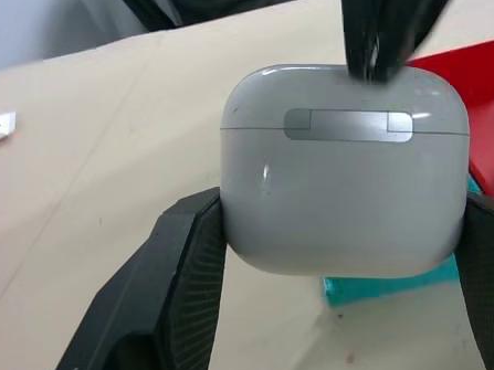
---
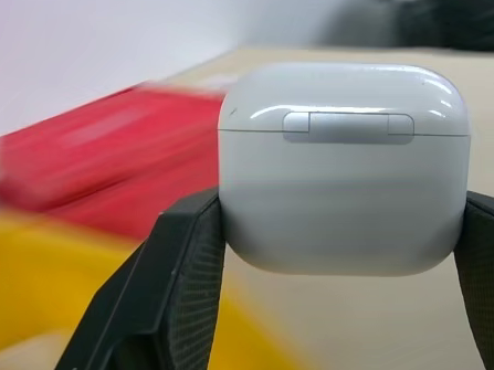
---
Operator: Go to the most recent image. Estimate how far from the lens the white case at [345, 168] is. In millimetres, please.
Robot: I'd say 86 millimetres.
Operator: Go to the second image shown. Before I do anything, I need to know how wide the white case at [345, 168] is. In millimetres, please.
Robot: It's about 50 millimetres across.
